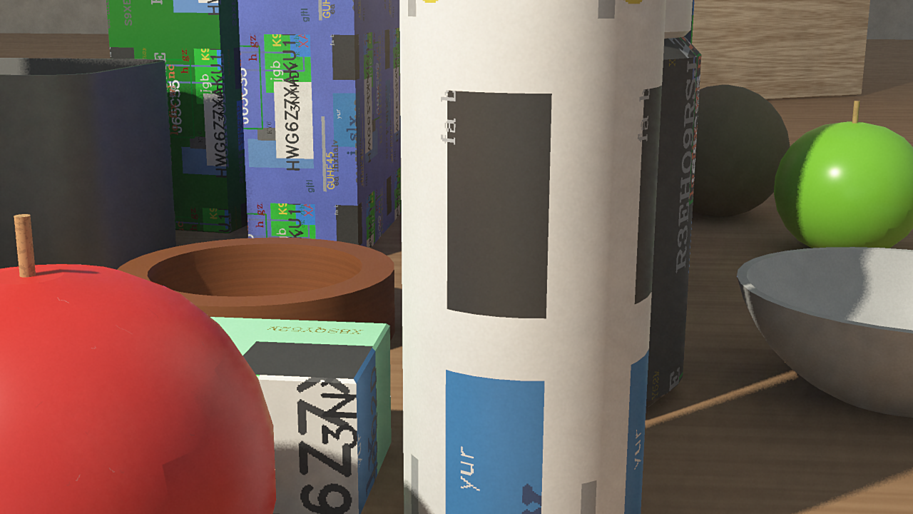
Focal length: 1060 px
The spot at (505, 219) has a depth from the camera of 19.8cm.
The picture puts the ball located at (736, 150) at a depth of 55.3cm.
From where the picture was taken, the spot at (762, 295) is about 31.3cm away.
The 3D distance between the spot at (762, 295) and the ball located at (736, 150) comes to 25.5cm.
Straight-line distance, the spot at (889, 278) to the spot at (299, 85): 25.6cm.
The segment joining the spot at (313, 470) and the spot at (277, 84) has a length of 26.2cm.
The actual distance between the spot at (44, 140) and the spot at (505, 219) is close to 27.4cm.
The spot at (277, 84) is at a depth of 47.1cm.
